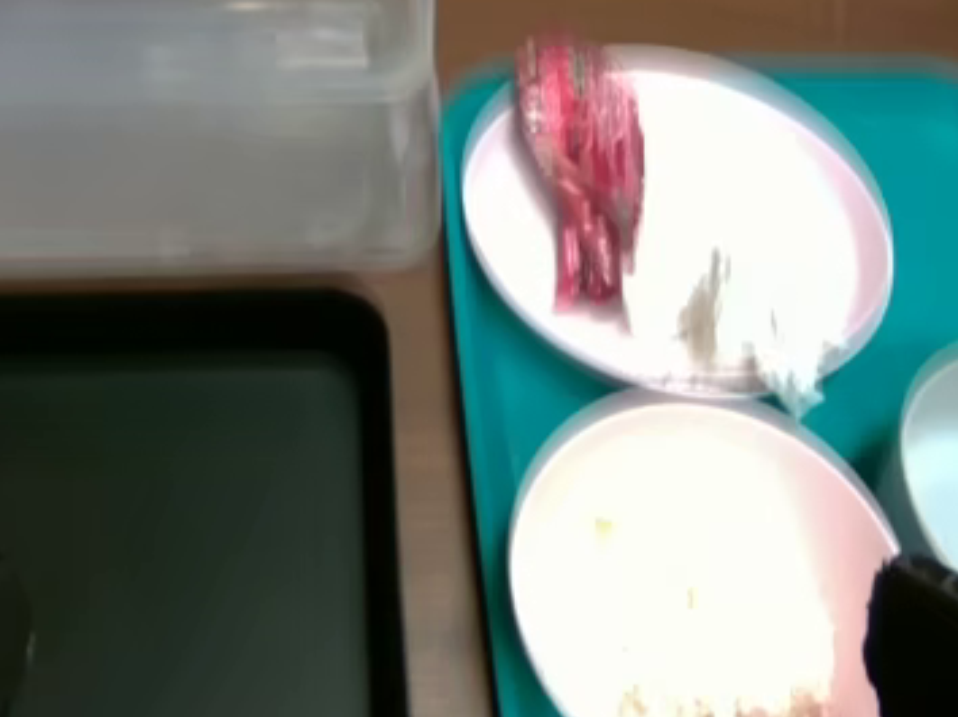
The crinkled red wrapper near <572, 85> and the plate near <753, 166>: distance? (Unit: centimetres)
10 cm
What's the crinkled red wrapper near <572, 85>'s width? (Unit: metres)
0.05 m
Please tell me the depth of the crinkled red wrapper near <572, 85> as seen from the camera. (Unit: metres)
0.40 m
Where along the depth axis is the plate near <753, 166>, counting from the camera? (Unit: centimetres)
42 cm
